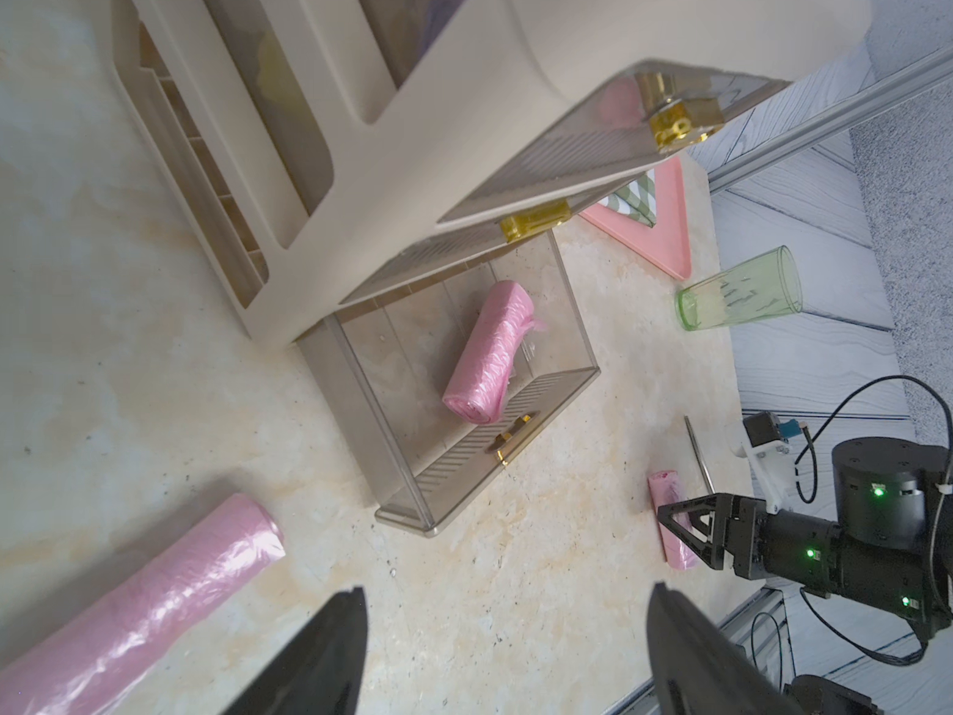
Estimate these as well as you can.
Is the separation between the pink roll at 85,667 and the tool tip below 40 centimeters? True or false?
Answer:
True.
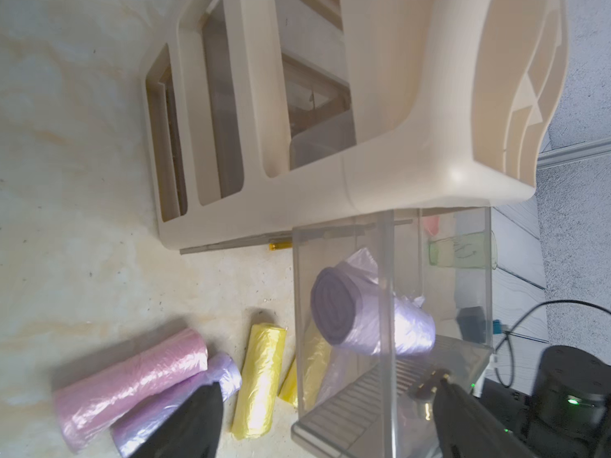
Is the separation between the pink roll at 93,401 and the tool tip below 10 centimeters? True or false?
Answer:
False.
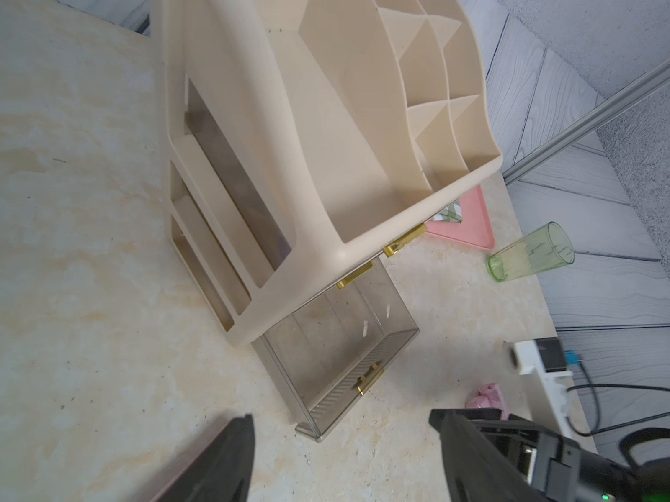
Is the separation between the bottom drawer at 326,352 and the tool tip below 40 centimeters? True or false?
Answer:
True.
